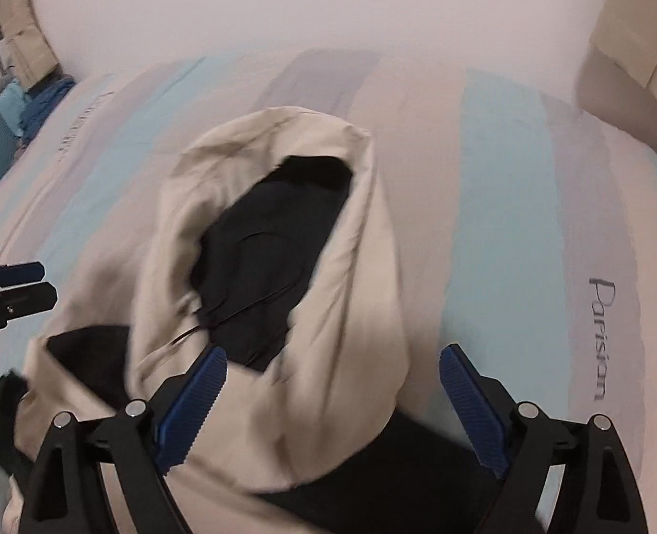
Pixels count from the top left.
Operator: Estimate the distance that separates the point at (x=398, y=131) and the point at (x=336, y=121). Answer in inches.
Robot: 5.2
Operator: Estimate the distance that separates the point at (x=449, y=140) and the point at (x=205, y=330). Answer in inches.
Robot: 13.7
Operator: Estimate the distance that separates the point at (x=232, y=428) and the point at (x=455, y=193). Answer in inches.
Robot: 12.1
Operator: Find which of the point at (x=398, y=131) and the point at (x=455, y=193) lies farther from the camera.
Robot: point at (x=398, y=131)
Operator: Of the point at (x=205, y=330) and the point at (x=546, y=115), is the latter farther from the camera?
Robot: Yep.
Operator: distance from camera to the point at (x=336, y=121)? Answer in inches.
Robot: 9.6
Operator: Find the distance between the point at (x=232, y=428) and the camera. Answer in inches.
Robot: 7.0
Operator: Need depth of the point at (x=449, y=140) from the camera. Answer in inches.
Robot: 12.9
